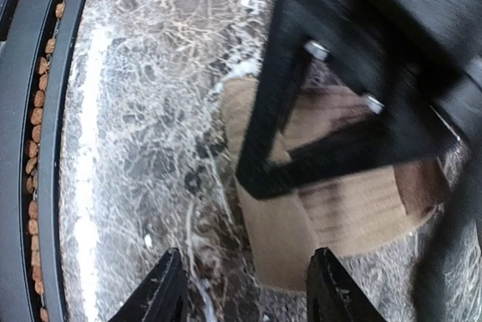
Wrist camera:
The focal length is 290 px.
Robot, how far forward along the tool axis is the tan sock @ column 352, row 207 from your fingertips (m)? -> 0.056 metres
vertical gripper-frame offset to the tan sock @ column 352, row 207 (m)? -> 0.004 metres up
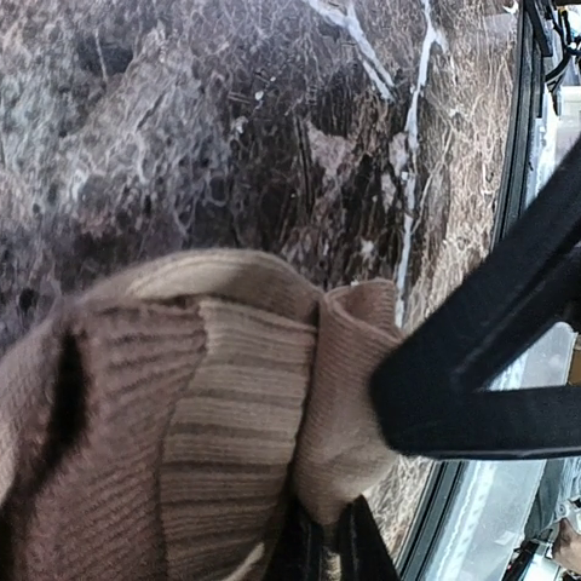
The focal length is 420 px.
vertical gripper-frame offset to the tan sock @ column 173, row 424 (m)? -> 0.043 metres up
